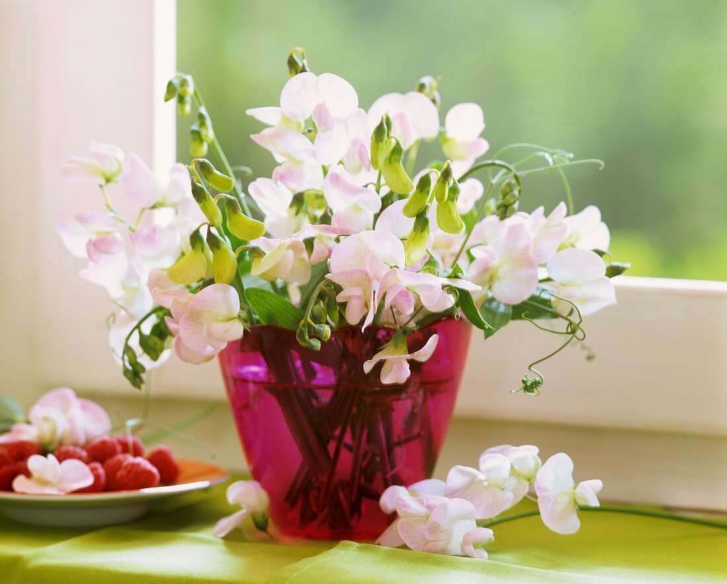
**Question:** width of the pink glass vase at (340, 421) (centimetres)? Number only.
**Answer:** 9.7

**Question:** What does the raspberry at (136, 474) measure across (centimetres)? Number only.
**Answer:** 1.5

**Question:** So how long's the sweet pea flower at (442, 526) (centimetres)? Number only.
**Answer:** 4.0

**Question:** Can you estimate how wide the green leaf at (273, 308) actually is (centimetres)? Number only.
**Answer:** 1.3

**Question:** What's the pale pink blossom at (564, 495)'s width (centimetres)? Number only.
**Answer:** 3.3

